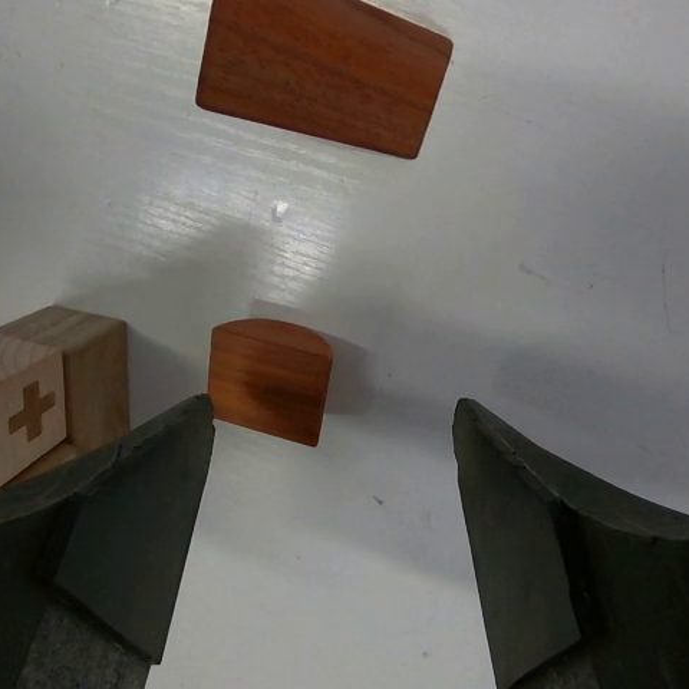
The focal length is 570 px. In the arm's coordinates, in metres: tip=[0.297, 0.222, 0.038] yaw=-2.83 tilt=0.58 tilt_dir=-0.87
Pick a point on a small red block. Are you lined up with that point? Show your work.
Small red block: at (269, 381)
Spot straight below the gripper: (356, 372)
Gap right in the picture ≈ -0.021 m
Gap up in the picture ≈ 0.004 m
Picture right, in the arm's axes = (cos(yaw), sin(yaw)) = (cos(-2.83), sin(-2.83)) = (-0.952, -0.307)
Picture up, in the arm's axes = (-sin(yaw), cos(yaw)) = (0.307, -0.952)
Move = gap right × picture right + gap up × picture up = -0.021 × (-0.952, -0.307) + 0.004 × (0.307, -0.952) = (0.021, 0.003) m
Goal = tip + move = (0.297, 0.222) + (0.021, 0.003) = (0.318, 0.225) m
Length of the move = √(0.021² + 0.003²) = 0.021 m
Lined up (within 0.02 m)? 0.021 ≥ 0.02, so no
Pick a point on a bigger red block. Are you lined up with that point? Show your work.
Bigger red block: at (323, 75)
Spot straight below the gripper: (356, 372)
Gap right in the picture ≈ -0.001 m
Gap up in the picture ≈ 0.081 m
Picture right, in the arm's axes = (cos(yaw), sin(yaw)) = (cos(-2.83), sin(-2.83)) = (-0.952, -0.307)
Picture up, in the arm's axes = (-sin(yaw), cos(yaw)) = (0.307, -0.952)
Move = gap right × picture right + gap up × picture up = -0.001 × (-0.952, -0.307) + 0.081 × (0.307, -0.952) = (0.026, -0.077) m
Goal = tip + move = (0.297, 0.222) + (0.026, -0.077) = (0.323, 0.145) m
Length of the move = √(0.026² + (-0.077)²) = 0.081 m
Lined up (within 0.02 m)? 0.081 ≥ 0.02, so no
